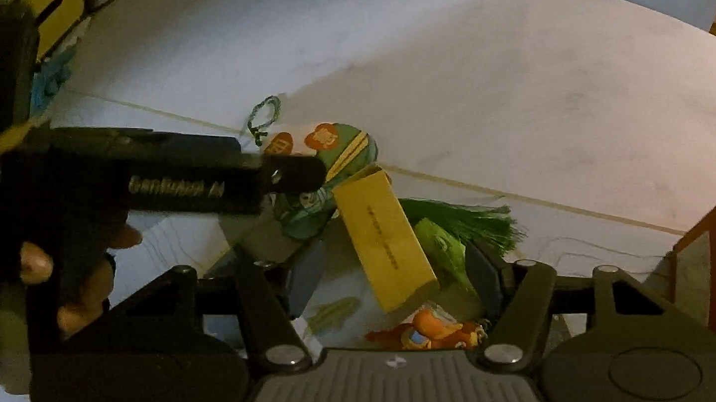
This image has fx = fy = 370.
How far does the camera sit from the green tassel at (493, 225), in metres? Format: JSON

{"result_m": 0.207}

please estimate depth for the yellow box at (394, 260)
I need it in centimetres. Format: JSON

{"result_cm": 17.1}

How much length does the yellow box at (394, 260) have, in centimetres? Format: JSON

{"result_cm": 7.1}

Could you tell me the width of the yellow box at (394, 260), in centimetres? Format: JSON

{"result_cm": 2.9}

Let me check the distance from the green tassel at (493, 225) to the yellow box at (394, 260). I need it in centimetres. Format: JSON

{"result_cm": 6.8}

